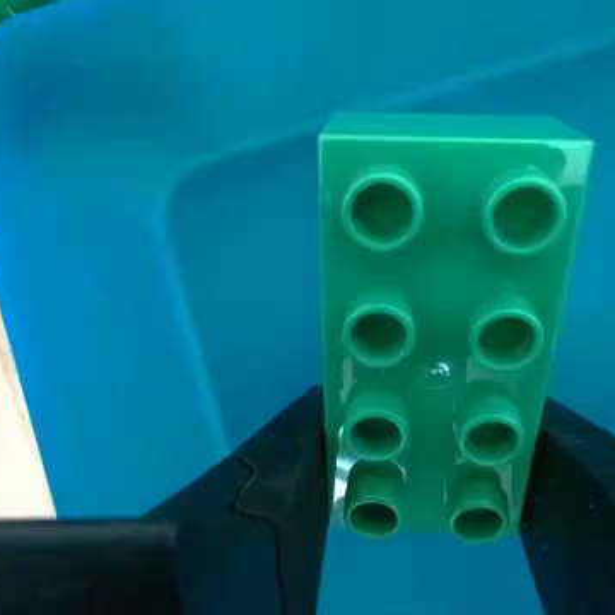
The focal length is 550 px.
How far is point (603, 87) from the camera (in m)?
0.15
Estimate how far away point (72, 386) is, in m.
0.10
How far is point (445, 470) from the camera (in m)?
0.08
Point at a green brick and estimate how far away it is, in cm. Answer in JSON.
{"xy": [446, 325], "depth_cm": 7.3}
